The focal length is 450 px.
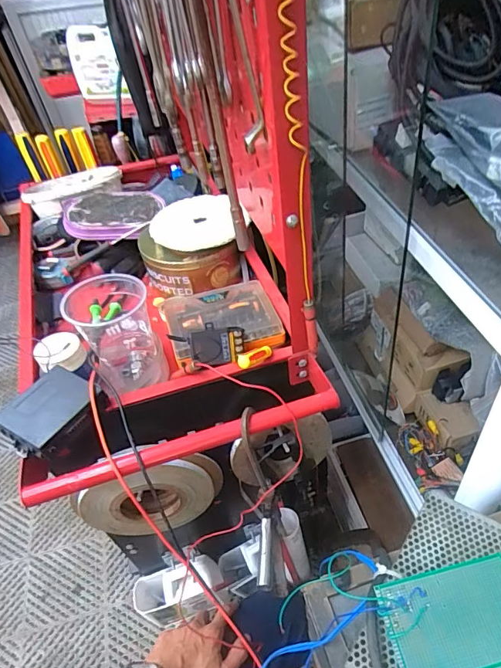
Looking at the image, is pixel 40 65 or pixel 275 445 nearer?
pixel 275 445

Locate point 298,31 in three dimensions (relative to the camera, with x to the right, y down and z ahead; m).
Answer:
(0.037, -0.202, 0.356)

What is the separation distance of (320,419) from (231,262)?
0.286 meters

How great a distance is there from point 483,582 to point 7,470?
1.450 metres

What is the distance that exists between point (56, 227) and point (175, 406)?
43.4cm

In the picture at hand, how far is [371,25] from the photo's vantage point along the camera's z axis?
1.022 m

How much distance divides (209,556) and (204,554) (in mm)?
17

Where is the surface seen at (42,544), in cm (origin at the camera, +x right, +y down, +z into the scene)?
(-56.2, 58.1, 120.8)

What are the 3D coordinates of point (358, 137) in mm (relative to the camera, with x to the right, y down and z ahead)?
(172, -288, 742)

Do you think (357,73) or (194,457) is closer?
(194,457)

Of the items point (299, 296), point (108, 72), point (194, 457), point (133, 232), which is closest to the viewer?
point (299, 296)

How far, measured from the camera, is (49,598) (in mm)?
1085

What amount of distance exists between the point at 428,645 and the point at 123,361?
497 mm

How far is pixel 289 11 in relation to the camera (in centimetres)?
34.7

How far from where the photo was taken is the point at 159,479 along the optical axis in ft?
1.796

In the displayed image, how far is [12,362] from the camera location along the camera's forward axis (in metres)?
1.757

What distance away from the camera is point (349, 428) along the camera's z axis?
1078 millimetres

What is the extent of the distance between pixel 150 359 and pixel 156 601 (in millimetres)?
509

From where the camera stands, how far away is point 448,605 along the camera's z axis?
311 millimetres

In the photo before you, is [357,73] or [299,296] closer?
[299,296]

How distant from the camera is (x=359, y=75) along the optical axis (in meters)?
0.702

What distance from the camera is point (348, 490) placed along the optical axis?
96.4 cm

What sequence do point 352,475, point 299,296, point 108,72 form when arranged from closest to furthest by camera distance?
1. point 299,296
2. point 352,475
3. point 108,72
